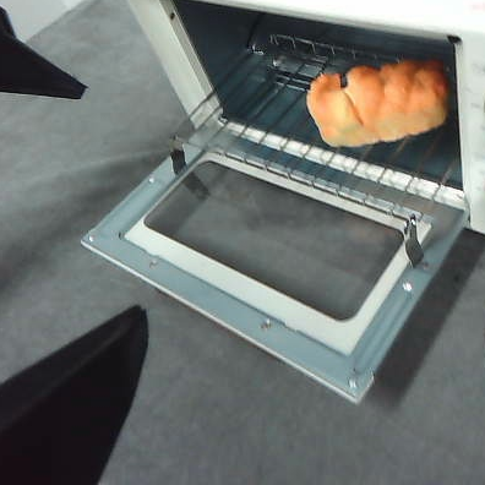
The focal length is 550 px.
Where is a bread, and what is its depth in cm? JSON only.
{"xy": [394, 102], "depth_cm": 39.6}
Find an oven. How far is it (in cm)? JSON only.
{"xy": [304, 243], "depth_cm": 48.0}
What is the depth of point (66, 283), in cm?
51.0
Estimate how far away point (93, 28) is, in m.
0.835
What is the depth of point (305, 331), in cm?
37.7
